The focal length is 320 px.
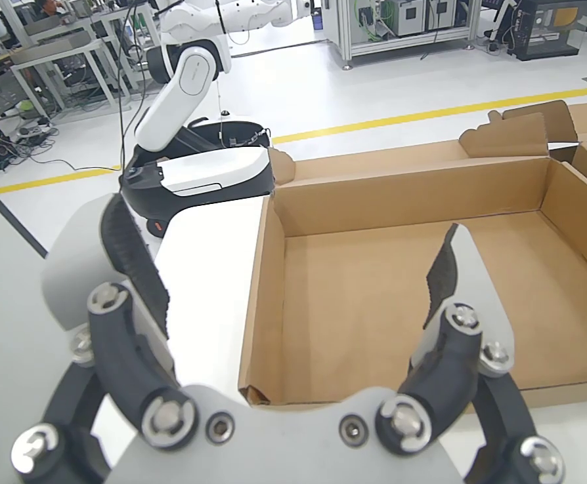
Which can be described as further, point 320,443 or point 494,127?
point 494,127

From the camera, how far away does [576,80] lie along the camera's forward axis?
6.788 ft

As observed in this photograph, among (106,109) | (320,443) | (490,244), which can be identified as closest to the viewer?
(320,443)

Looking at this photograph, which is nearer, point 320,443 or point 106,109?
point 320,443

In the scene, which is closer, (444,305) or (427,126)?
(444,305)

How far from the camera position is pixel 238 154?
134.1 centimetres

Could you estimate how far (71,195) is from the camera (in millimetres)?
2031

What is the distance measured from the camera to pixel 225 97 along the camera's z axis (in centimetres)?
275.2

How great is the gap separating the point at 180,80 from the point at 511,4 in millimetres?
2913

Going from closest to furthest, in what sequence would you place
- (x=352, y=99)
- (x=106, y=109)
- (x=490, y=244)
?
(x=490, y=244)
(x=352, y=99)
(x=106, y=109)

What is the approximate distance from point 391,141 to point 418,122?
0.290 m

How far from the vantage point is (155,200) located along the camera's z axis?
131.8cm

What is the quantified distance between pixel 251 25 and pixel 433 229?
2.995 feet

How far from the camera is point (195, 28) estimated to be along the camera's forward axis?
905 millimetres

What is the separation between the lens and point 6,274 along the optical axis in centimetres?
43.1

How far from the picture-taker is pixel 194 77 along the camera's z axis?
1.146m

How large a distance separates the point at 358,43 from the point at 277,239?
314.3 centimetres

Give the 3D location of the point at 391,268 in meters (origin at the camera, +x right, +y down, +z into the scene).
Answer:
(0.103, 0.028, 0.337)

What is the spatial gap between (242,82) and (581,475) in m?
3.292

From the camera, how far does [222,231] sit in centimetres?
42.9

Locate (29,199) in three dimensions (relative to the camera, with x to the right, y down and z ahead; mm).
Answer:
(-1889, -297, 2106)

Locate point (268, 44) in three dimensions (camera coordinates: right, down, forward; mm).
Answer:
(-307, -2486, 3685)

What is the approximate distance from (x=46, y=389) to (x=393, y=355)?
510 mm
